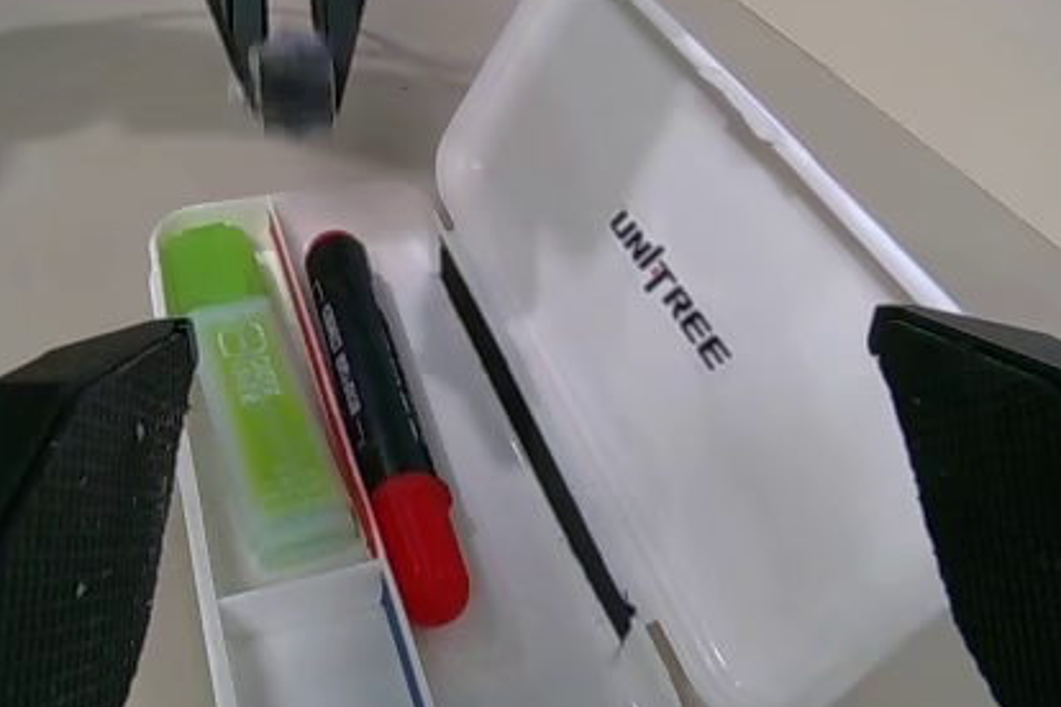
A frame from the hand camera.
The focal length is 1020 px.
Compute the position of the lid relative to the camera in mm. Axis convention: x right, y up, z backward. 51, 3, -230
